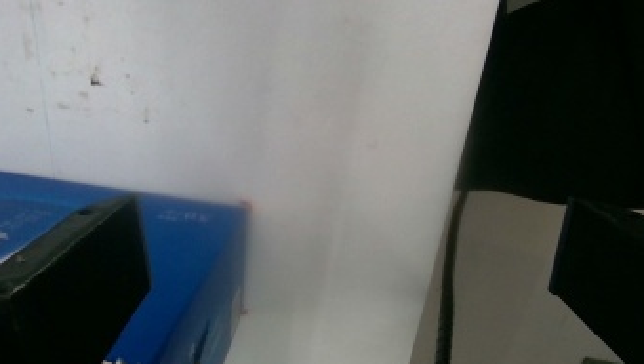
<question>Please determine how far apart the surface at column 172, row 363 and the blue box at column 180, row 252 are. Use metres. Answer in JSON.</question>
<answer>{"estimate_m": 0.074}</answer>
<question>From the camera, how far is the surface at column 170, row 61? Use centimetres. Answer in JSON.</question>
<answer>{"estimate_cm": 27.6}</answer>
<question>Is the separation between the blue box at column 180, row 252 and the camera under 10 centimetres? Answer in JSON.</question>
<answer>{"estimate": false}</answer>
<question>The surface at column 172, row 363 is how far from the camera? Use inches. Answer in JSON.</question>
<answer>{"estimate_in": 7.0}</answer>
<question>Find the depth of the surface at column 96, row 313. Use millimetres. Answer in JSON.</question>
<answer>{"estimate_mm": 76}</answer>
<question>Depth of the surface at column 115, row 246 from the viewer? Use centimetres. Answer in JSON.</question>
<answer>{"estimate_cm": 8.2}</answer>
